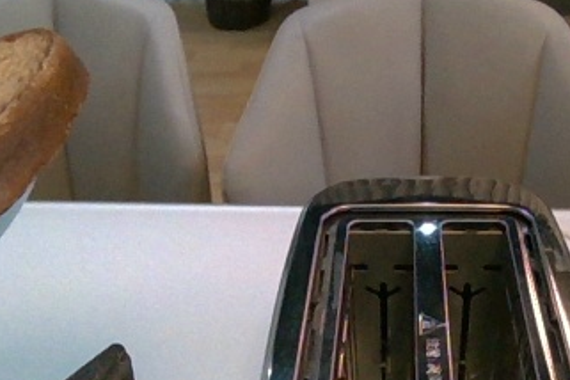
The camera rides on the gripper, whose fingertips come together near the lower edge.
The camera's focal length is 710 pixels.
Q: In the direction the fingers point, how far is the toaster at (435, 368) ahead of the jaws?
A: 6 in
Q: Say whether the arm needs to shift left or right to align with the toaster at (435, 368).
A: right
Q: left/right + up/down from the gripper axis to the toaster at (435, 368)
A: 1 in to the right and 6 in down
